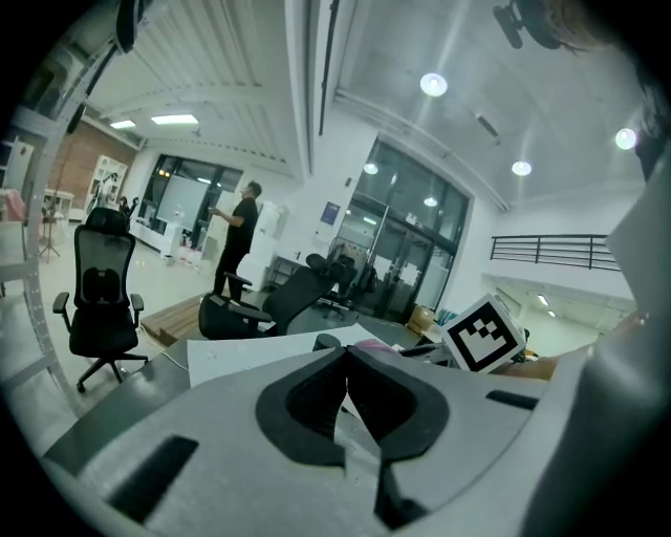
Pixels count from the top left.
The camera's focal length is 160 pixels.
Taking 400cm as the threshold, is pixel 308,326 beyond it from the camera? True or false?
False.
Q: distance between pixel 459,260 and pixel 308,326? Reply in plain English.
Estimated: 435cm.
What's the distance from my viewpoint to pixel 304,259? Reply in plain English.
Depth: 323cm.
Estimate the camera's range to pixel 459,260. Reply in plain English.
About 394cm.
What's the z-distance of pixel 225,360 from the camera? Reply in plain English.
Maybe 29cm.
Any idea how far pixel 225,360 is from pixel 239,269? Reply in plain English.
It comes to 280cm.
